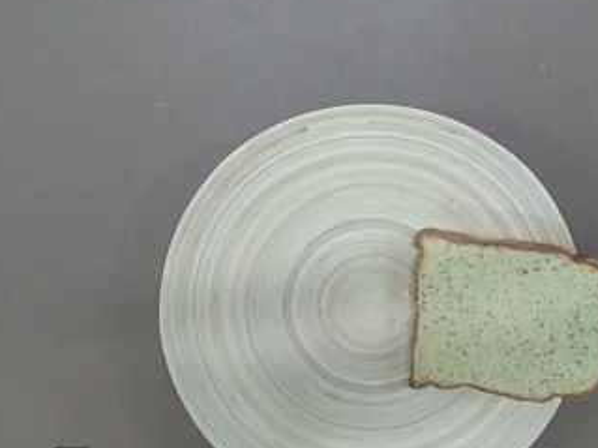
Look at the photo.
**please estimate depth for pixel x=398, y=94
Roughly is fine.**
It's roughly 53 centimetres from the lens.

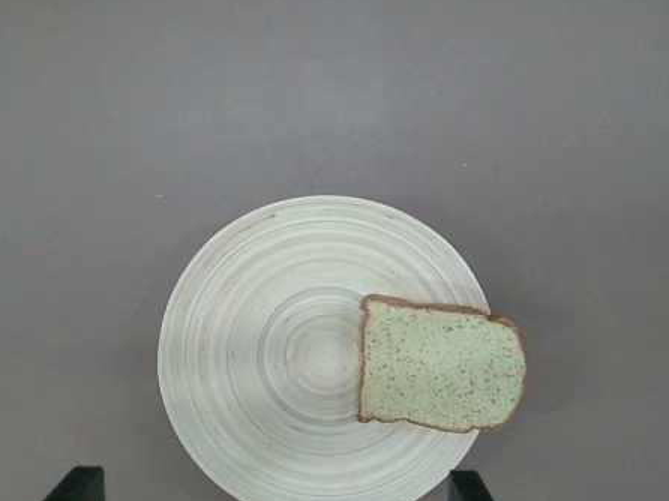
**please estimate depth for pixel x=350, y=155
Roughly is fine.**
It's roughly 54 centimetres from the lens.

